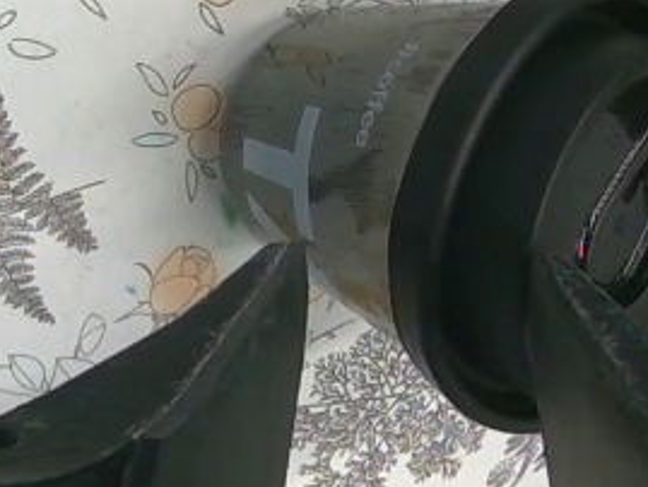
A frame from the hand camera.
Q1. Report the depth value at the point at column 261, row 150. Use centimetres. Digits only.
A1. 20.9

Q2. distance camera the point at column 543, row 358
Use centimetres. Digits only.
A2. 12.4

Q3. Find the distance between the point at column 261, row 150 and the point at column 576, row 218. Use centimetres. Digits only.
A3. 7.9

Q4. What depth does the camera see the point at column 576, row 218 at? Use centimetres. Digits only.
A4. 15.7

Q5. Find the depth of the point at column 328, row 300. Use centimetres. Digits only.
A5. 27.1

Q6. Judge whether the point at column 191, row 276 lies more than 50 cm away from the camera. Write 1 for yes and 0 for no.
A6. 0

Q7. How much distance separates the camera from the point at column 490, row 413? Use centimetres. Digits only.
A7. 17.0

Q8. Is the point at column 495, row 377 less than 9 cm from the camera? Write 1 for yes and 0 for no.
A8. 0

